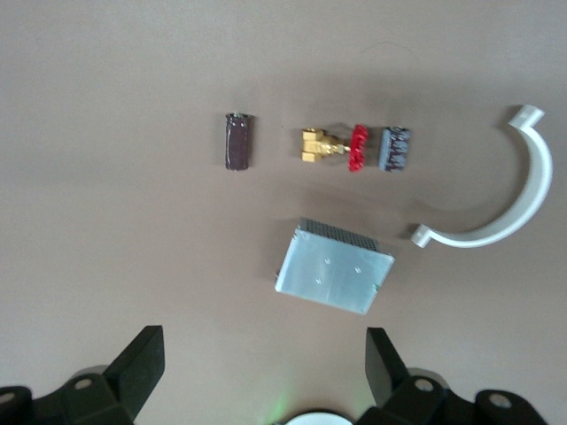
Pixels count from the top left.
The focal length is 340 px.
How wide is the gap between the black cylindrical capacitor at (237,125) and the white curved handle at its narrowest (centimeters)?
Roughly 22.7 cm.
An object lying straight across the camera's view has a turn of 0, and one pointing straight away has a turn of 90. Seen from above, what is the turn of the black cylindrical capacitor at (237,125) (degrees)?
Roughly 88 deg.
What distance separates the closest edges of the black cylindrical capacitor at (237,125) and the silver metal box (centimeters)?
Roughly 9.3 cm.
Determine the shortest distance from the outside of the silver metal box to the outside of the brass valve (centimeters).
Roughly 7.9 cm.
